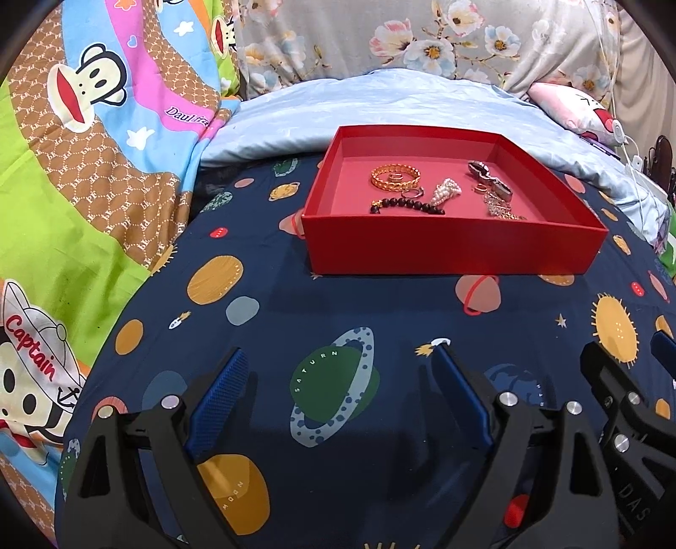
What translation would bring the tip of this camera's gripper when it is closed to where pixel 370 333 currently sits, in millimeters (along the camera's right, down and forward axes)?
(20, 0, 20)

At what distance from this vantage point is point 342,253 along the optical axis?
16.8cm

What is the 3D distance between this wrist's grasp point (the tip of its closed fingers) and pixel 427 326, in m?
0.058

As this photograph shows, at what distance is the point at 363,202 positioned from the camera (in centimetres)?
25.1

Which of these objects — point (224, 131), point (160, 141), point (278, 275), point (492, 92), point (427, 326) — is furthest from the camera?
point (492, 92)

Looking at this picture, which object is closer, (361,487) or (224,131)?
(361,487)

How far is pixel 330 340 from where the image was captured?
150 mm

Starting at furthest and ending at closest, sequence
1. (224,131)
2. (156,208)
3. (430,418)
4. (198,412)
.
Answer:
(224,131), (156,208), (430,418), (198,412)

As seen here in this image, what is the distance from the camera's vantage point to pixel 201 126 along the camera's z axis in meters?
0.409

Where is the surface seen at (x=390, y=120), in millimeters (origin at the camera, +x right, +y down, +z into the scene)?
(88, -255, 371)

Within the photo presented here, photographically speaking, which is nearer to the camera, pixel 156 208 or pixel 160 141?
pixel 156 208

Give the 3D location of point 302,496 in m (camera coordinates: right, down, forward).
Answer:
(-0.017, 0.104, 0.088)

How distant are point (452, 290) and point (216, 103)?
66.7 cm

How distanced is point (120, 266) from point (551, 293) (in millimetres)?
445

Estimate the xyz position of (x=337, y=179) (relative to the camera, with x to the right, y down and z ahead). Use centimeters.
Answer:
(0.0, -10.9, 28.5)

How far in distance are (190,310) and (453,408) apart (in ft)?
0.607

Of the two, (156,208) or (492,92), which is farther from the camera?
(492,92)

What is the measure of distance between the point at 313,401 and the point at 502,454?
0.325ft

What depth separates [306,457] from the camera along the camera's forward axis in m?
0.103

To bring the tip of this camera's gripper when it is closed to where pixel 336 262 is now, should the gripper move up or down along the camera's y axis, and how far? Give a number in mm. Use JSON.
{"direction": "up", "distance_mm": 43}

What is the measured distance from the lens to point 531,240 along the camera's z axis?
14.0 cm

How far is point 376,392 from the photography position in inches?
4.92

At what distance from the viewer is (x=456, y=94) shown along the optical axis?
0.662m

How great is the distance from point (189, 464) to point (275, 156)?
43.2cm

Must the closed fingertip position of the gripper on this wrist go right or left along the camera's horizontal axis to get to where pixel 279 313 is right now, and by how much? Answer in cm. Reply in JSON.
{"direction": "left", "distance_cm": 3.9}

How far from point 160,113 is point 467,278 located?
600mm

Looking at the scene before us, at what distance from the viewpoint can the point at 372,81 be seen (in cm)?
80.8
